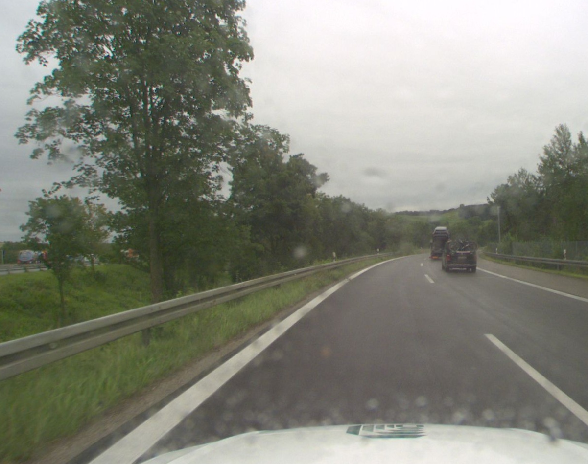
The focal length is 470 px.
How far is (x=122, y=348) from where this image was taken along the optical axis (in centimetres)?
699

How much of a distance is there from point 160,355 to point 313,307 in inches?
246

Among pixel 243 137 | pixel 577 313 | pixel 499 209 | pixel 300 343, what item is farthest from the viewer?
pixel 499 209

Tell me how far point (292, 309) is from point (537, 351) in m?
6.62

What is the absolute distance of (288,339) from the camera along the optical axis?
8.05 meters

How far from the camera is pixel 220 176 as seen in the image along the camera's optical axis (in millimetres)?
20275

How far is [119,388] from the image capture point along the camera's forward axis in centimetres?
509

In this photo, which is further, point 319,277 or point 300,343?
point 319,277

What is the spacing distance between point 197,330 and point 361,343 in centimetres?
255

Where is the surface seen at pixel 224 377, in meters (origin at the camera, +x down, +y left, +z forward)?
(1.70, 0.76, 5.79)

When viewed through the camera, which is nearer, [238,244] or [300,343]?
[300,343]

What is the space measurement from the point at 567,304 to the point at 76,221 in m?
35.8

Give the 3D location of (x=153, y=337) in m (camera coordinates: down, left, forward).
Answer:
(1.52, 1.94, 7.31)

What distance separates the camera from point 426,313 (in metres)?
10.7

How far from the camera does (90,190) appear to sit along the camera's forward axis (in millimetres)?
19582

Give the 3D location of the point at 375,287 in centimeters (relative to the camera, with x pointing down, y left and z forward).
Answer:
(213, -325, 1809)

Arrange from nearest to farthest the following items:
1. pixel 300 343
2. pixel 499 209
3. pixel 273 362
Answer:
pixel 273 362
pixel 300 343
pixel 499 209

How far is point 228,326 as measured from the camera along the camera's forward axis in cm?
835

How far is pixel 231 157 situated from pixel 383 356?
13517 mm

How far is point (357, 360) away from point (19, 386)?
3.65m

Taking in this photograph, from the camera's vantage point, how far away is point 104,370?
5.55m

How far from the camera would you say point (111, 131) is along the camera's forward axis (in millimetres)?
17755

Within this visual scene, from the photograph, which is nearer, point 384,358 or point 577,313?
point 384,358
